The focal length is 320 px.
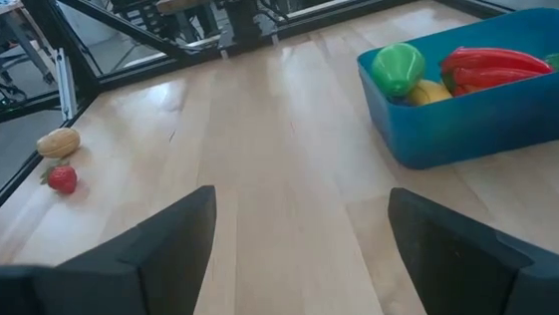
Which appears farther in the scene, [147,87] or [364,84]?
[147,87]

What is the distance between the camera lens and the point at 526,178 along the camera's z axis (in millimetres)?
246

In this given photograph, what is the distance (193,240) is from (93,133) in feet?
1.75

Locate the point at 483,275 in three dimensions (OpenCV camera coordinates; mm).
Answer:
(43, 25, 68)

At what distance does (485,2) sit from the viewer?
1.643ft

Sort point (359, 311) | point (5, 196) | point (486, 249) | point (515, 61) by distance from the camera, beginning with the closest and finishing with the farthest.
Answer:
point (486, 249) < point (359, 311) < point (515, 61) < point (5, 196)

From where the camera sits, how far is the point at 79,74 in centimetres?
66.1

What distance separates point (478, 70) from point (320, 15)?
459 mm

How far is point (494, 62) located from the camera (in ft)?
0.90

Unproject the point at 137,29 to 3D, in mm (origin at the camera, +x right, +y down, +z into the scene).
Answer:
(-284, -255, 633)

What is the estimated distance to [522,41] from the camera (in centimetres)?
33.5

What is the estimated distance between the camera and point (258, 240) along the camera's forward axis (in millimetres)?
265

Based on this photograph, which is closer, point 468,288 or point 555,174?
point 468,288

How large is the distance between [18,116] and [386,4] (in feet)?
2.73

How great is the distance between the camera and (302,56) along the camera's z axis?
567 mm

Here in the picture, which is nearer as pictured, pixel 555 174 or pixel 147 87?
pixel 555 174

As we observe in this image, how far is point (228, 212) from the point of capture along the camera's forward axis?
30.2 centimetres

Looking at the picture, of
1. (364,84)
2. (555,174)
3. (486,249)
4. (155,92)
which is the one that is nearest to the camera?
(486,249)

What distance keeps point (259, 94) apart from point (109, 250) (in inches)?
17.30

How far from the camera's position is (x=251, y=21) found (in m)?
0.63

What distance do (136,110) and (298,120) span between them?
1.084ft

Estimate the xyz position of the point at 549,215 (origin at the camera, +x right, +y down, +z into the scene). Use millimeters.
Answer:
(179, 39, 216)

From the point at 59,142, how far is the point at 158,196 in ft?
0.77
